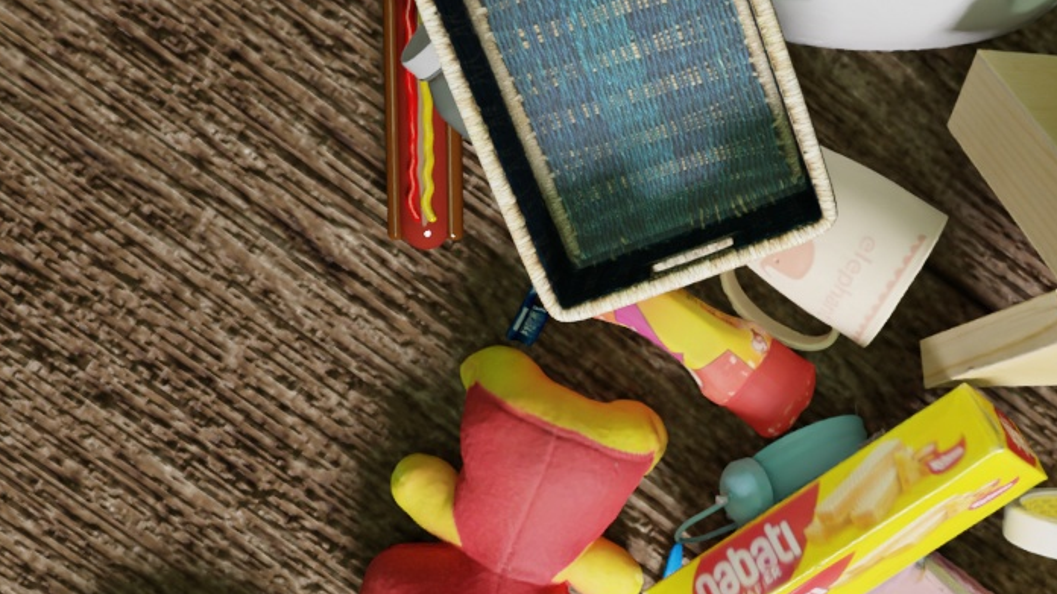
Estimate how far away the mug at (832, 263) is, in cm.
73.7
